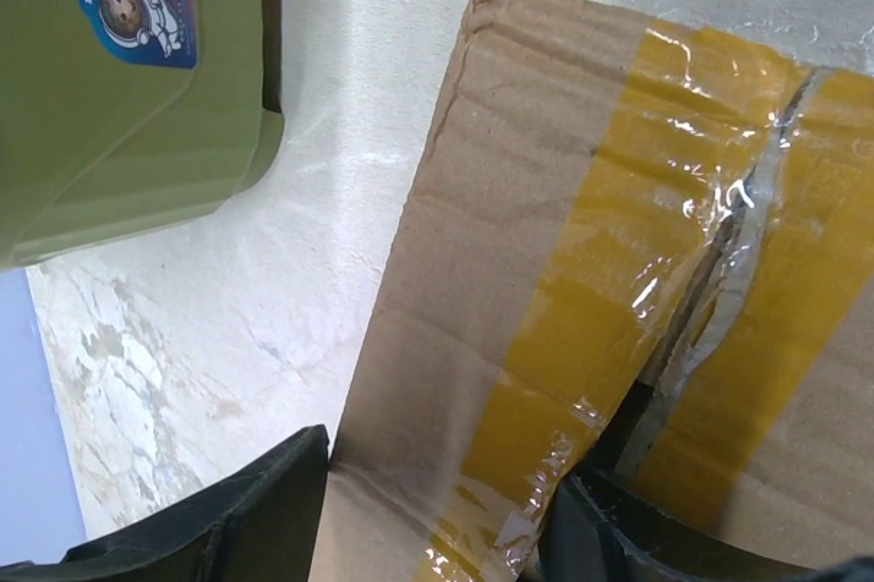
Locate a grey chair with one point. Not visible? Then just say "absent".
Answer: absent
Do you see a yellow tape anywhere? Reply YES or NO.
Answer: YES
